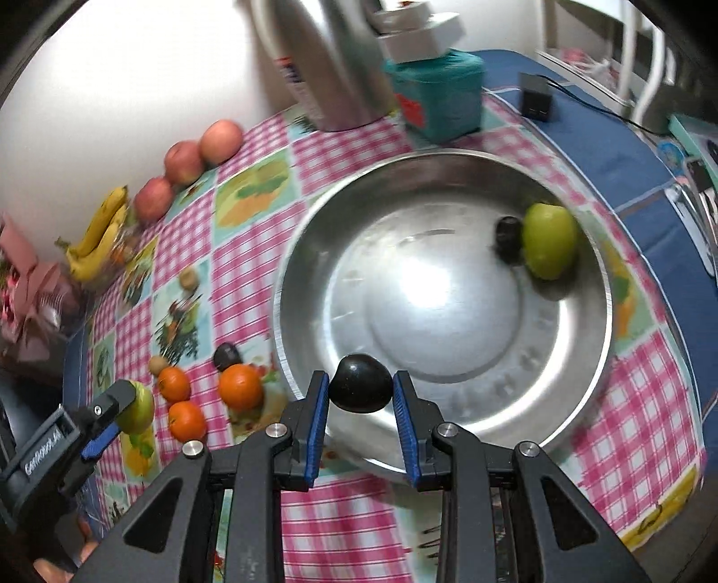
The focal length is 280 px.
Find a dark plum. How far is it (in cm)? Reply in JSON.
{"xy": [361, 389], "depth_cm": 11.1}
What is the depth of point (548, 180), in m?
0.18
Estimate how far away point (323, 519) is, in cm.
15.3
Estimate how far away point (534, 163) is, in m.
0.20
